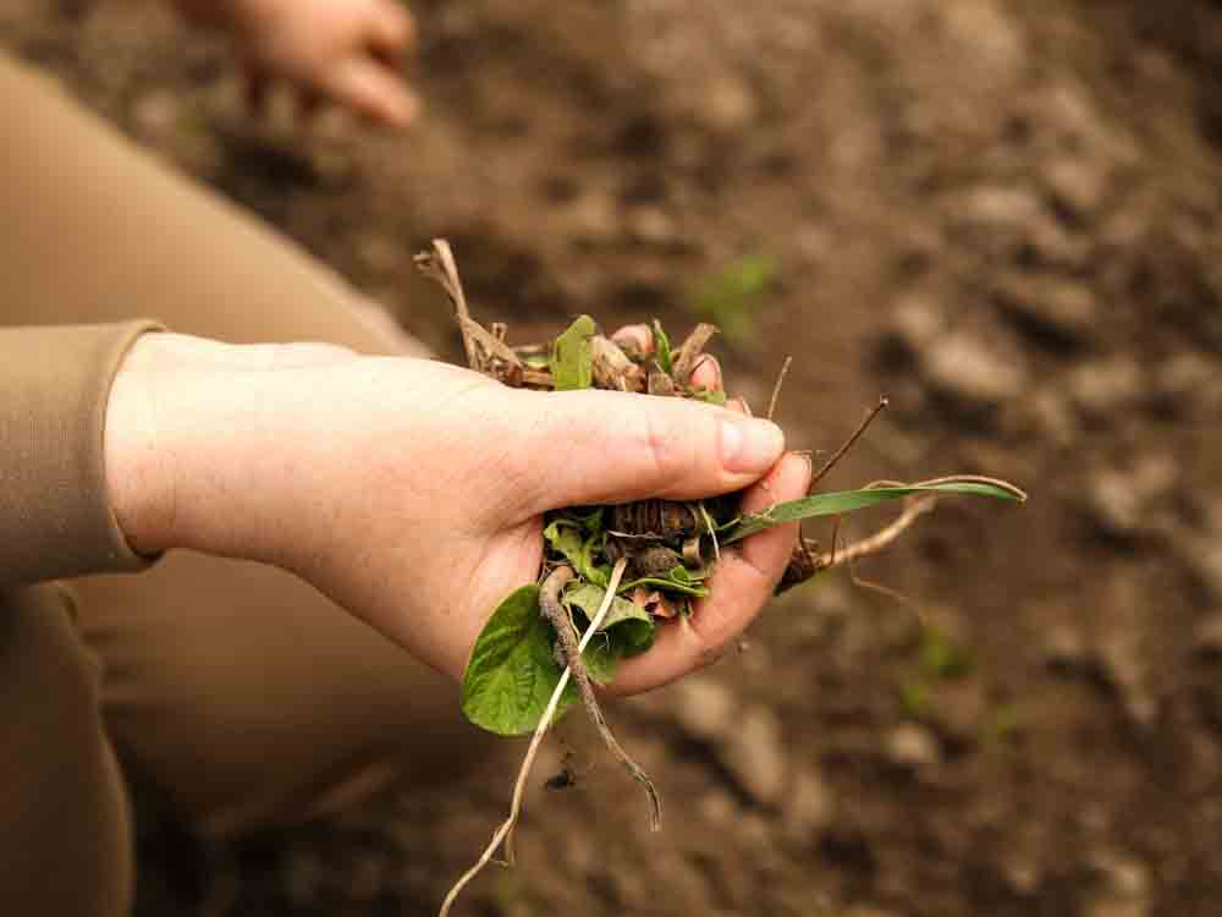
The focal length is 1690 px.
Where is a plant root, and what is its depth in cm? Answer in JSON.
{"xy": [587, 686], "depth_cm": 37.1}
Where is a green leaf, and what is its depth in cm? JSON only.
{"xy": [856, 503], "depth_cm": 38.4}
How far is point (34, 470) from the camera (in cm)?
37.6
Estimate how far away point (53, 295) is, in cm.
51.1
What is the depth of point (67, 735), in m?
0.42
